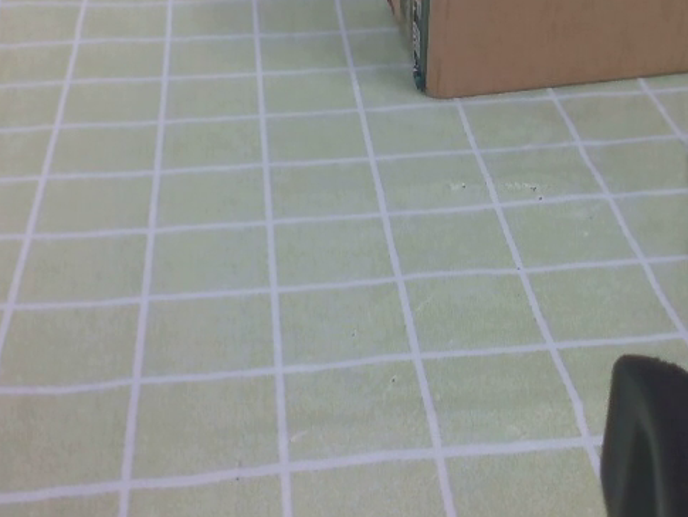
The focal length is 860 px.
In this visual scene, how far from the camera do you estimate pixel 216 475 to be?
27.2 cm

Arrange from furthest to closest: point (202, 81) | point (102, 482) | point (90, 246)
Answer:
point (202, 81), point (90, 246), point (102, 482)

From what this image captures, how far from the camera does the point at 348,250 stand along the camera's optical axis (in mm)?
349

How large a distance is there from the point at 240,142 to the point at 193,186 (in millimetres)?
38

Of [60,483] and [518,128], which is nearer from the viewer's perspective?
[60,483]

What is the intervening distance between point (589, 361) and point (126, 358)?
0.16m

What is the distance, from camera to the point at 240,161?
0.40m

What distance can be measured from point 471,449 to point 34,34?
35.0cm

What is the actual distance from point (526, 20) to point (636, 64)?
6.9 cm

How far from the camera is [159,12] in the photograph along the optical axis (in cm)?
50.3

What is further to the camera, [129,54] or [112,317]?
[129,54]

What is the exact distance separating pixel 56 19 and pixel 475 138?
0.848 feet

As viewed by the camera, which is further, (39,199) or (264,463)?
(39,199)

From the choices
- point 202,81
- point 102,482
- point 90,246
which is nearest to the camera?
point 102,482

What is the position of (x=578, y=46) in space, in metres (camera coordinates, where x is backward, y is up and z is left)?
(-0.419, 0.103, -0.114)

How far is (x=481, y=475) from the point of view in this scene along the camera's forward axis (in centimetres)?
27.1

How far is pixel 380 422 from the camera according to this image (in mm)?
286

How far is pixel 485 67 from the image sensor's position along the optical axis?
419 mm

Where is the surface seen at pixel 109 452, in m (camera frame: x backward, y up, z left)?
(-0.279, -0.062, 0.075)

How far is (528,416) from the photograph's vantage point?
28.7cm

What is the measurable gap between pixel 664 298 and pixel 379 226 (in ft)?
0.38

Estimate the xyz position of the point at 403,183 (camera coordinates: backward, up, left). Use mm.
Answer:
(-380, 33, -26)

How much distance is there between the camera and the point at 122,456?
278mm
